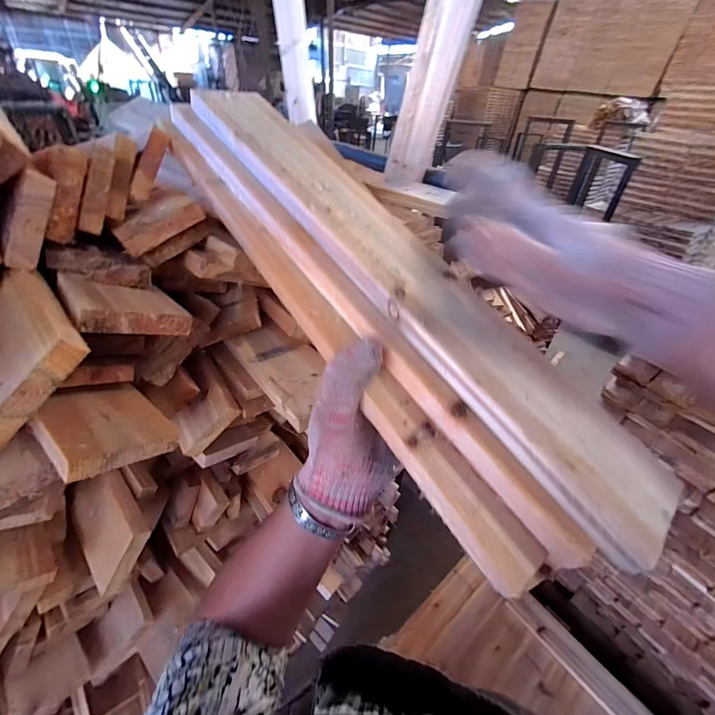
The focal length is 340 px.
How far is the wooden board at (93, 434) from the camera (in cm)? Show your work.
Opposite edges: (43, 450), (161, 411)
True size: about 9.5 cm
Size in the image = sqrt((161 - 43)^2 + (450 - 411)^2) = 124 px
Depth = focal length * true size / size in the image = 340 * 9.5 / 124 = 26.0 cm
